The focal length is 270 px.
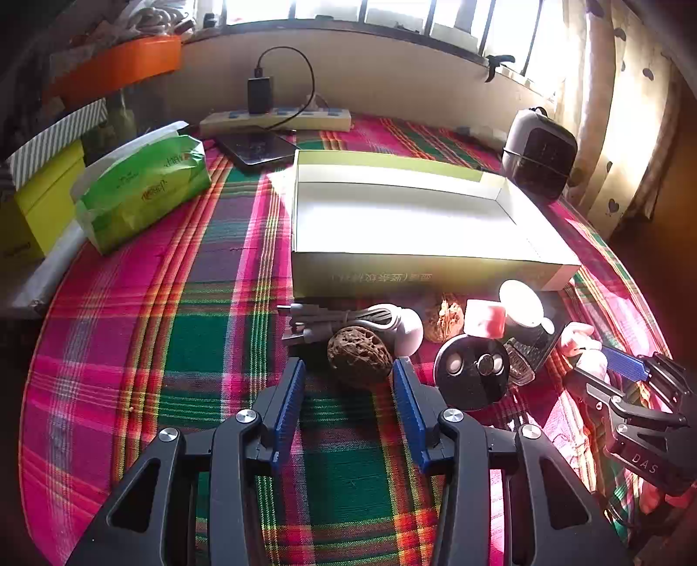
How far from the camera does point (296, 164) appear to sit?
196 millimetres

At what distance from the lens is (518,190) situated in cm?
24.0

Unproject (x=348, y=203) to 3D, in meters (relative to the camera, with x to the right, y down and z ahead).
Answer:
(0.000, -0.082, 0.227)

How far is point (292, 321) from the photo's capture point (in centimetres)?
13.5

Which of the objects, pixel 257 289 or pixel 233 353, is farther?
pixel 257 289

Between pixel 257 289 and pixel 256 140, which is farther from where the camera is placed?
pixel 256 140

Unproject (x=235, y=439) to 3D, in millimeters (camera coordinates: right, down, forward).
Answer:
(-33, 42, 65)

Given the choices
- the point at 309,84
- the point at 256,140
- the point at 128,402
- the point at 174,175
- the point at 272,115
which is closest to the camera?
the point at 128,402

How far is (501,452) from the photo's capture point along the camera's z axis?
62mm

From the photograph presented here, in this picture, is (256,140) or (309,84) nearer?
(256,140)

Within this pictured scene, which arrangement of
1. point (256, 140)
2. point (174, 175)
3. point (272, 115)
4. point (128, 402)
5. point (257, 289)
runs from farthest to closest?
point (272, 115) → point (256, 140) → point (174, 175) → point (257, 289) → point (128, 402)

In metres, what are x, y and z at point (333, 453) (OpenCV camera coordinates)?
(-0.007, 0.072, 0.108)

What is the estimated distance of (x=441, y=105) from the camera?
0.466 metres

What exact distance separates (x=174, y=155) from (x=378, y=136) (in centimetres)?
31.4

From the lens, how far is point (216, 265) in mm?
169

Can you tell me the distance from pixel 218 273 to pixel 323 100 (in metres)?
0.448

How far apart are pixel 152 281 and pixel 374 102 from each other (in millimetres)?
542

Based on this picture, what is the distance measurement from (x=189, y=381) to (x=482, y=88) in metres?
0.726

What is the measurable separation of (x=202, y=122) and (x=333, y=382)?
452 millimetres

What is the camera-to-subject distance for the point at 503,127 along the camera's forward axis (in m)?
0.496

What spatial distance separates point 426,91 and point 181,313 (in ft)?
2.004

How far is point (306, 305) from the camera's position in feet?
0.452

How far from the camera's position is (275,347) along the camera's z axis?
138mm
